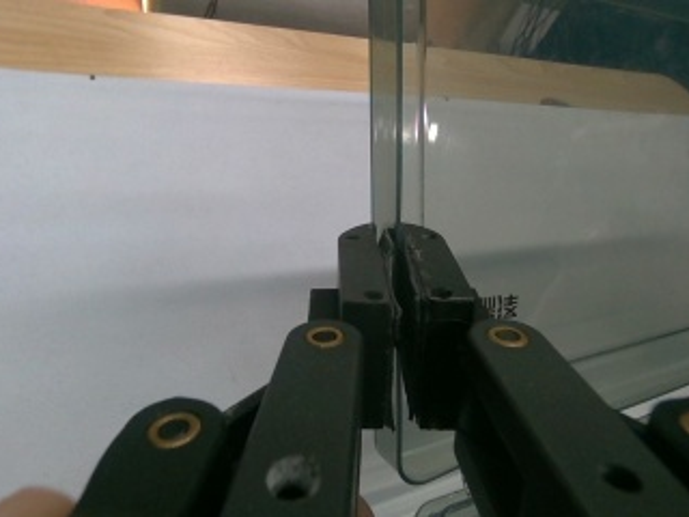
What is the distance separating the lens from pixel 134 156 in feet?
0.621

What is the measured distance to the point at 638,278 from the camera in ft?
0.656

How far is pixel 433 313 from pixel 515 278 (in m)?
0.106

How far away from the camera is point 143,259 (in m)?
0.163

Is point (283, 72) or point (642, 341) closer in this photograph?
point (642, 341)

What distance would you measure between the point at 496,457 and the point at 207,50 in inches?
11.41

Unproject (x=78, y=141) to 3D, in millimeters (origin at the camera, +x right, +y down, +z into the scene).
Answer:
(-107, -47, 185)

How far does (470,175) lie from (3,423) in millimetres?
158

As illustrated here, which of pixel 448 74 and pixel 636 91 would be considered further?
pixel 636 91

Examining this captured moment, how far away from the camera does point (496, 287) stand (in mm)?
172

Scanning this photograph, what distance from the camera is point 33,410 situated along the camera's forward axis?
12.5 centimetres

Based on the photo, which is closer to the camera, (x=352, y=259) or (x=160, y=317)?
(x=352, y=259)

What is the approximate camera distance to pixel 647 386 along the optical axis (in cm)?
18.5

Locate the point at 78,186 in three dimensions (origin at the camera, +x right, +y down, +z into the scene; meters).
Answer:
(-0.099, -0.027, 0.171)

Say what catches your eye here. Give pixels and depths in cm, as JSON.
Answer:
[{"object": "lid", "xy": [580, 216], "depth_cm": 18.5}]

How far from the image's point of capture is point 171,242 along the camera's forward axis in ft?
0.561

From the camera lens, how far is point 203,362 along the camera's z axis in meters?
0.148

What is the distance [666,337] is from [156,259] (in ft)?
0.714
